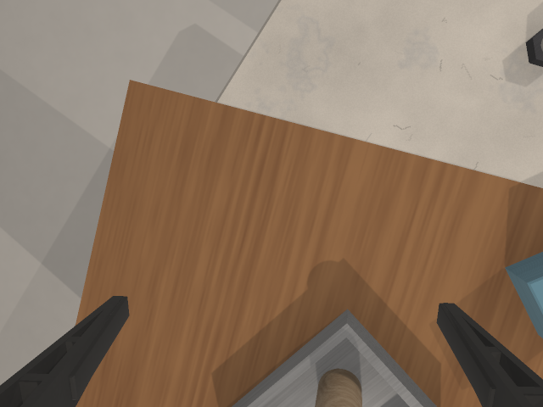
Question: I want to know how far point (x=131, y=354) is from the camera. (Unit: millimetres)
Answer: 306

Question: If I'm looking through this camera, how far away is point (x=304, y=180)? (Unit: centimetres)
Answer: 27.6

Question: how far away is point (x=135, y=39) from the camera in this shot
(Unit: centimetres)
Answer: 106.0

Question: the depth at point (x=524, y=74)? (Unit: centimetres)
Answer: 25.1

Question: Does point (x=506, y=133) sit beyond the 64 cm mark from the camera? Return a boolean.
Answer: false

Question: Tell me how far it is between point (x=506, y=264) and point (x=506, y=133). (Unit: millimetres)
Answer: 74

